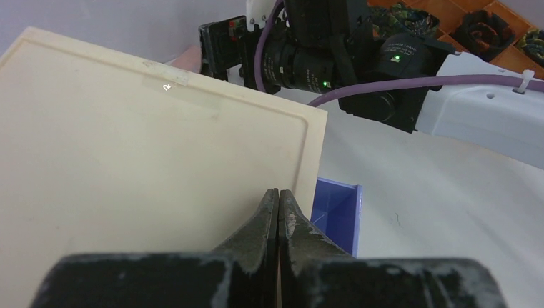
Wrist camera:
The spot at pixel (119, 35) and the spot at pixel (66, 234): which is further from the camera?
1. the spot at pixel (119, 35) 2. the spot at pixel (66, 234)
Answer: 1.
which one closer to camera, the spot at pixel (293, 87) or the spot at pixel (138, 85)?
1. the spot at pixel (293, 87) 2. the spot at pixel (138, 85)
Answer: 2.
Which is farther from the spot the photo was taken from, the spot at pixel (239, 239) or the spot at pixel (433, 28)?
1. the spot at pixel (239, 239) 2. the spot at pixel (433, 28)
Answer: 2.
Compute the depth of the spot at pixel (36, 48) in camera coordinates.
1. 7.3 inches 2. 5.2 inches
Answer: 1.
